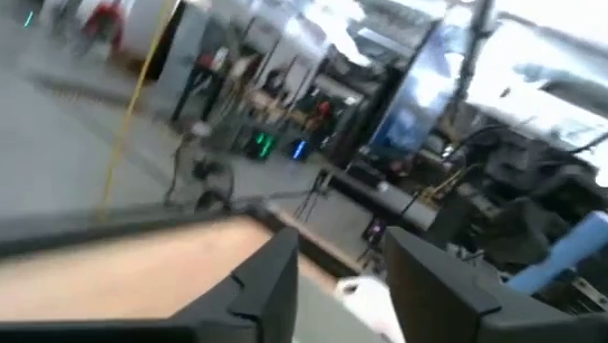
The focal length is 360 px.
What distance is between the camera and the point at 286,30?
4.549 meters

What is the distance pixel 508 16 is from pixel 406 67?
10.573 ft

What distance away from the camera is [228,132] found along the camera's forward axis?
14.452ft

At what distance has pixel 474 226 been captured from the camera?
14.10 inches

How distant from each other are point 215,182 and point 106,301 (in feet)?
7.653

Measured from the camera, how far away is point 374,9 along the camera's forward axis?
4.394 metres

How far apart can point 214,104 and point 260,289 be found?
4526 mm

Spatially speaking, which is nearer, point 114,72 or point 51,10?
point 51,10

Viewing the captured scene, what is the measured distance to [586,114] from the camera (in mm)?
3677

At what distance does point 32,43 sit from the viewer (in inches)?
161.88

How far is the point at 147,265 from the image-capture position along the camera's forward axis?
46.4 centimetres

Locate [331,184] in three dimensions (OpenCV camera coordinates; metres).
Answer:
(0.093, 0.045, 1.213)

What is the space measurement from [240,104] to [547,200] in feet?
13.968

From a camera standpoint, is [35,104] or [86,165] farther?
[35,104]

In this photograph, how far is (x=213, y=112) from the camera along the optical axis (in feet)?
14.437

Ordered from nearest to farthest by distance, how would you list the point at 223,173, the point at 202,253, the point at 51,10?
the point at 202,253, the point at 223,173, the point at 51,10

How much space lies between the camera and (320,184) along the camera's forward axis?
1267 mm

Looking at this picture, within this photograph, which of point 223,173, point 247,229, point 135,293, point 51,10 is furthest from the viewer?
point 51,10

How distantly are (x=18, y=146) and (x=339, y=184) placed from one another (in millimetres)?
2149

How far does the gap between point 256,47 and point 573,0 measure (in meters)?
3.320

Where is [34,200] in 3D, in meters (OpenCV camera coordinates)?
(-1.366, 0.147, 1.808)

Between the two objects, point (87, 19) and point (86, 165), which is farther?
point (87, 19)

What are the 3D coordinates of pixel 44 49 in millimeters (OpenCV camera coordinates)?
(-2976, -1392, 4113)
